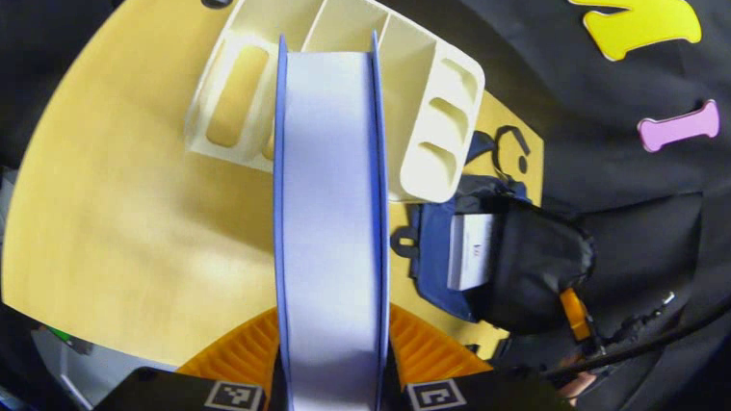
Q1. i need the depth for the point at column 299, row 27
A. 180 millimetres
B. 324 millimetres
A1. B

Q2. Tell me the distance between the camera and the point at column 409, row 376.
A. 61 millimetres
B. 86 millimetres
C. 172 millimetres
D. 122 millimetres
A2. B

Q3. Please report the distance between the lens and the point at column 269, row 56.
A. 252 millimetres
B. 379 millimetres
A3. B

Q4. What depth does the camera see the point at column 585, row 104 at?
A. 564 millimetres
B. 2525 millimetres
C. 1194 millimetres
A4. A

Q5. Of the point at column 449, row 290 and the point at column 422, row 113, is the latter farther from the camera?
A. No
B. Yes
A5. A

